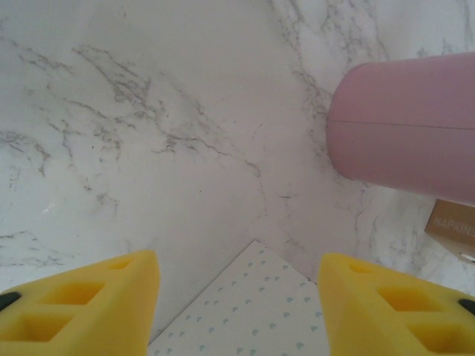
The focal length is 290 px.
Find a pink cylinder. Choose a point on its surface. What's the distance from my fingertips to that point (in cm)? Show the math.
Where the fingertips would meet: pixel (239, 268), depth ~ 9.5 cm
Pink cylinder: pixel (404, 137), depth ~ 19.1 cm
Ahead = object depth - fingertip depth = 19.1 - 9.5 = 9.6 cm
Right of the fingertips ~ 11.1 cm
Down from the fingertips ~ -5.6 cm
Straight-line distance = sqrt(ahead**2 + right**2 + down**2) = sqrt(9.6**2 + 11.1**2 + (-5.6)**2) = 15.7 cm
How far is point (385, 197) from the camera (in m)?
0.315
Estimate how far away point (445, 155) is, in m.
0.173
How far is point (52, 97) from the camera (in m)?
0.132
